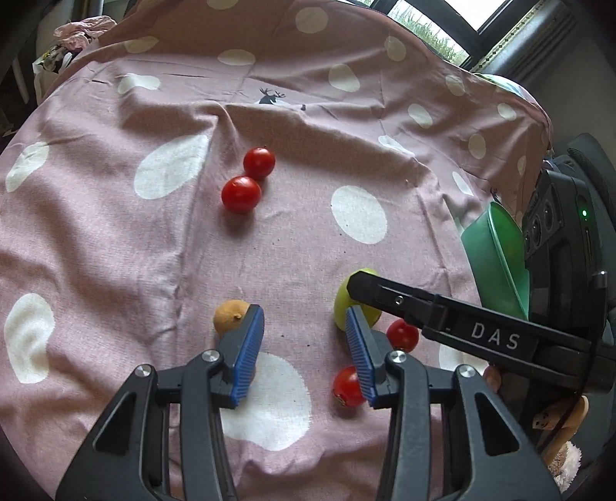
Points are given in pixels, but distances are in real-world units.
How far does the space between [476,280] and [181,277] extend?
0.891 ft

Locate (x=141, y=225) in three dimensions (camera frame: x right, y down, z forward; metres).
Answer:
(-0.103, -0.016, 0.118)

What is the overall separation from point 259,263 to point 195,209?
58 mm

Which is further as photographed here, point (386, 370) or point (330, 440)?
point (330, 440)

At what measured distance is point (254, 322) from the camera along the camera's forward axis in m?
0.098

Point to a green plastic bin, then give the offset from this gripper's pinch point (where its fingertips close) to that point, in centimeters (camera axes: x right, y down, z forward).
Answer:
(497, 262), offset (19.2, -2.4, 5.4)

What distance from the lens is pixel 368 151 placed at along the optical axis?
24.5cm

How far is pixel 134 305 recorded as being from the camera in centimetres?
9.3

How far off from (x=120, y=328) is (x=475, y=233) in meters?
0.335

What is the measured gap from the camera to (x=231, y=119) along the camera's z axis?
0.596 feet

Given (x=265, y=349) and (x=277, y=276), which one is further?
(x=277, y=276)

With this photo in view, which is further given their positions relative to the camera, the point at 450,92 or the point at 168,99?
the point at 450,92

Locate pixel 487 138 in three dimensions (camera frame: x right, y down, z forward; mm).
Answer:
(469, -298, 436)

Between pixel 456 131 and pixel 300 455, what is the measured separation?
0.646 metres

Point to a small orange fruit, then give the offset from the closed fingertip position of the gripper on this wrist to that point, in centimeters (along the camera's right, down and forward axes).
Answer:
(230, 317), offset (-4.2, 0.0, -1.3)

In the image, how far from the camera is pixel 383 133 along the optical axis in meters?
0.338

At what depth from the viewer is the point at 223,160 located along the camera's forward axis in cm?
17.9

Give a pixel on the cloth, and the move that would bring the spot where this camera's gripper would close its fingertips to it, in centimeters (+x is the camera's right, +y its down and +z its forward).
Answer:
[116,251], offset (-11.3, -3.6, -2.6)

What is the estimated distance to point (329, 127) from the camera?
225 millimetres

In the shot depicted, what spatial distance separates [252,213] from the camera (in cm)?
18.0
